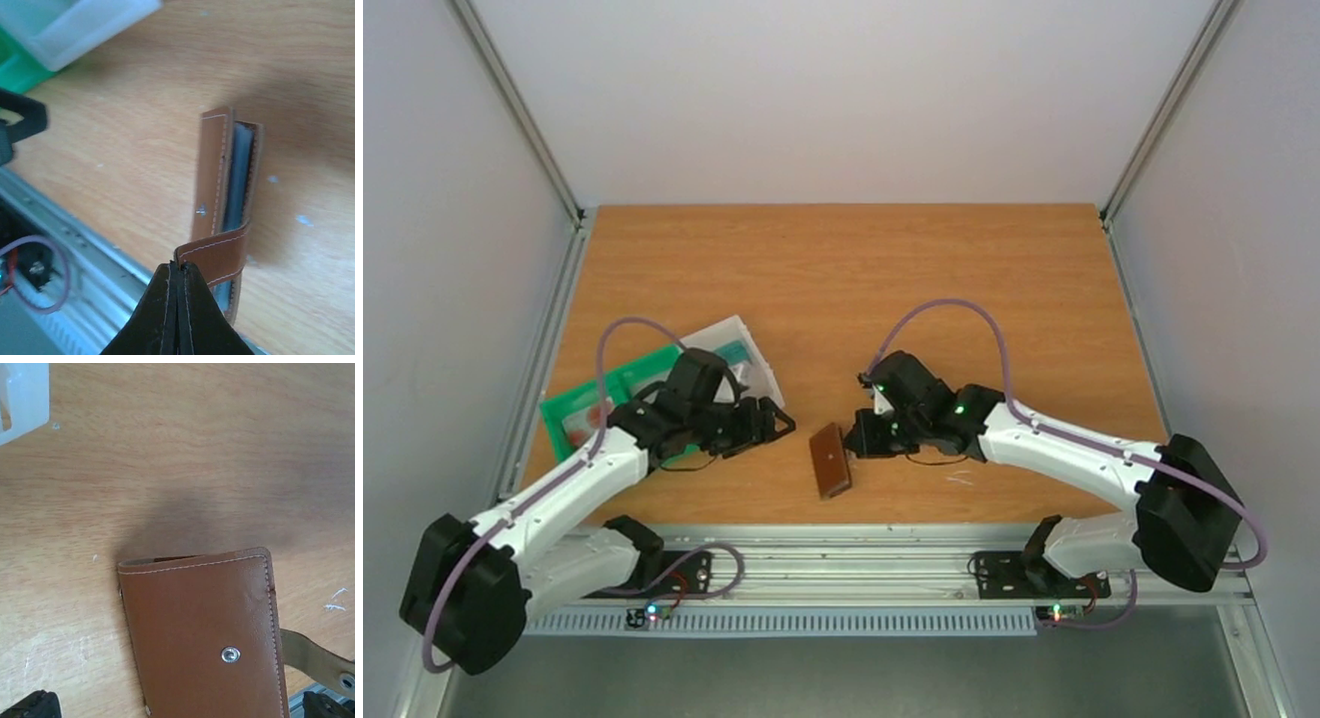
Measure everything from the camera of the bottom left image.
From the tips of the fingers, how far is it to the brown card holder located at 209,645? Round it. 4 inches
